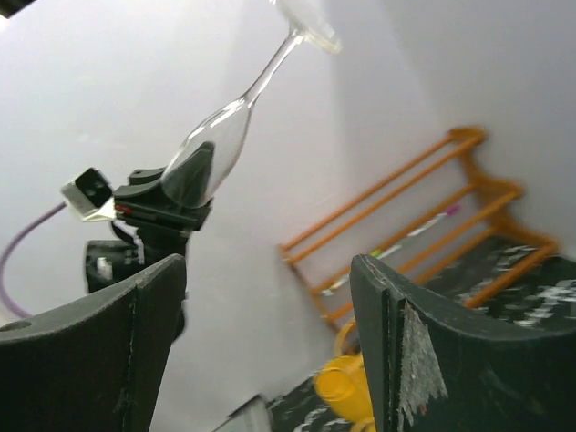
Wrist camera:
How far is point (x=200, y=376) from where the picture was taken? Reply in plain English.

Point (x=200, y=376) is at a depth of 84.6 cm.

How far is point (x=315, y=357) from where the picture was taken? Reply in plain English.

Point (x=315, y=357) is at a depth of 90.3 cm.

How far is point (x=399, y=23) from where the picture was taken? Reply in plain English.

Point (x=399, y=23) is at a depth of 75.5 cm.

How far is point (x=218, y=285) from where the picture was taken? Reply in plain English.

Point (x=218, y=285) is at a depth of 80.8 cm.

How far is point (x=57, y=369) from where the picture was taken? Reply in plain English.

Point (x=57, y=369) is at a depth of 6.2 cm.

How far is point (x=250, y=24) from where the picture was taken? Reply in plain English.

Point (x=250, y=24) is at a depth of 71.5 cm.

